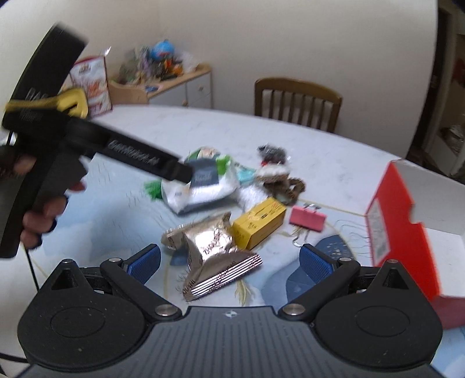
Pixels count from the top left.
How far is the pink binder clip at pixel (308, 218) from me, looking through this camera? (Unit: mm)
286mm

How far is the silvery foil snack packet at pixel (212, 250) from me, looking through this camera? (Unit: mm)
226mm

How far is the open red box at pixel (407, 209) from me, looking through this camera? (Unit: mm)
185mm

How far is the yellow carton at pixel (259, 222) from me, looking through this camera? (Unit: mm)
263mm

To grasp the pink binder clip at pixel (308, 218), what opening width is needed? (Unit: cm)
3.0cm

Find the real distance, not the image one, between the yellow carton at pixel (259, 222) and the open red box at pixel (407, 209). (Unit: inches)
7.2in

